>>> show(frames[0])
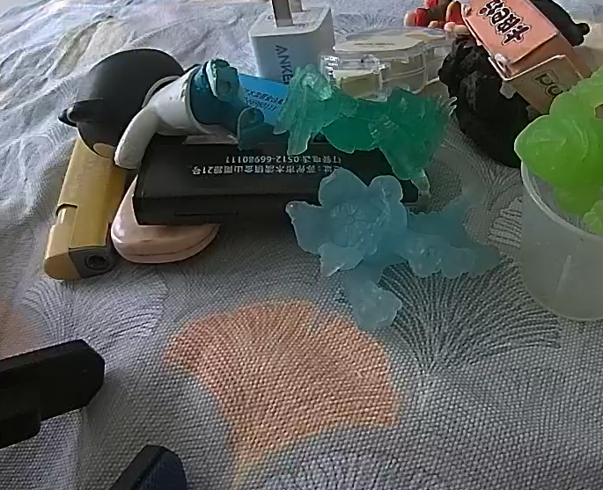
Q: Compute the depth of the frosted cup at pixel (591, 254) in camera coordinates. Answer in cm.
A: 10cm
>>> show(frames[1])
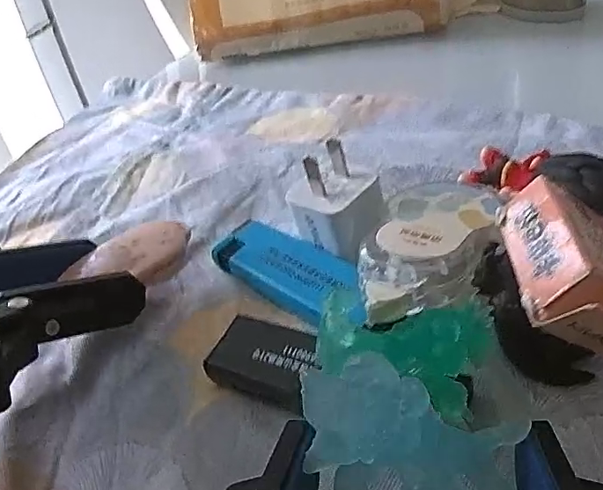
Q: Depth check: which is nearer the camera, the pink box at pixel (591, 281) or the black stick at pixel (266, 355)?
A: the pink box
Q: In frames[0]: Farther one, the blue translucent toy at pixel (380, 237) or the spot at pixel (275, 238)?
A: the spot at pixel (275, 238)
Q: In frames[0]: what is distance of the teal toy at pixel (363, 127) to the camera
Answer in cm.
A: 14cm
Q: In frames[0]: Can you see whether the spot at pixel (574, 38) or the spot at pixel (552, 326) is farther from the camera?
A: the spot at pixel (574, 38)
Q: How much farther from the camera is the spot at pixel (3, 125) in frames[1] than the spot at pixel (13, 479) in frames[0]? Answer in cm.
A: 112cm
